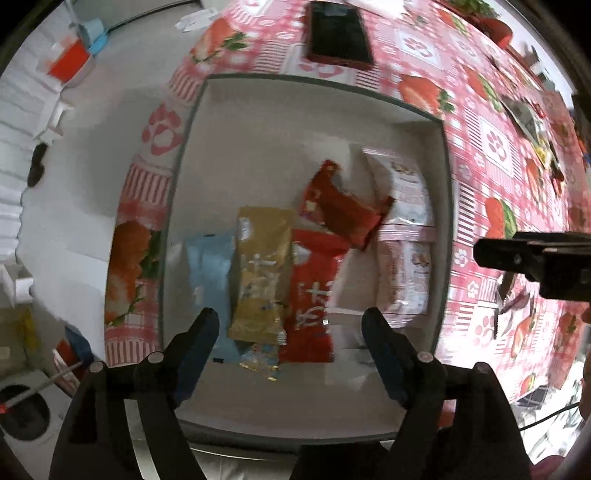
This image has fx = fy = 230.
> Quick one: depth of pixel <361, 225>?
Approx. 0.152 m
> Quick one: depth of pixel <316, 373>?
Approx. 0.170 m
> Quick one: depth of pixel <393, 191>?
Approx. 0.153 m
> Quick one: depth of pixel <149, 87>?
Approx. 0.126 m
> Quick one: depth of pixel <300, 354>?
Approx. 0.151 m
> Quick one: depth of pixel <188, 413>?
Approx. 0.153 m
